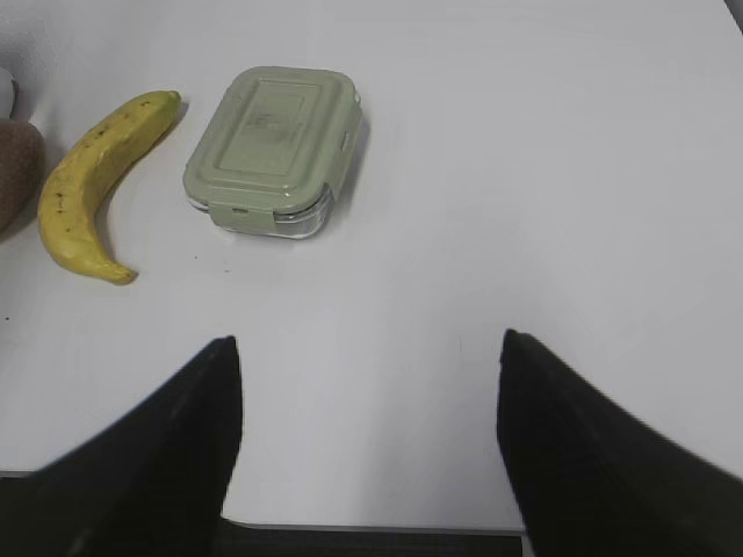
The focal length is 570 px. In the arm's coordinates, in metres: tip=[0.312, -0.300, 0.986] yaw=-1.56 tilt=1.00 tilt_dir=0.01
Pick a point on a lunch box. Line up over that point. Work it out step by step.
Lunch box: pixel (273, 151)
Spot straight below the gripper: (362, 530)
Gap right in the picture ≈ -0.062 m
Gap up in the picture ≈ 0.232 m
Picture right, in the arm's axes = (cos(yaw), sin(yaw)) = (cos(-1.56), sin(-1.56)) = (0.011, -1.000)
Picture up, in the arm's axes = (-sin(yaw), cos(yaw)) = (1.000, 0.011)
Move = gap right × picture right + gap up × picture up = -0.062 × (0.011, -1.000) + 0.232 × (1.000, 0.011) = (0.231, 0.065) m
Target = tip + move = (0.312, -0.300) + (0.231, 0.065) = (0.543, -0.235) m
Length of the move = √(0.231² + 0.065²) = 0.240 m
Lined up before the move (within 0.02 m)? 0.240 ≥ 0.02, so no
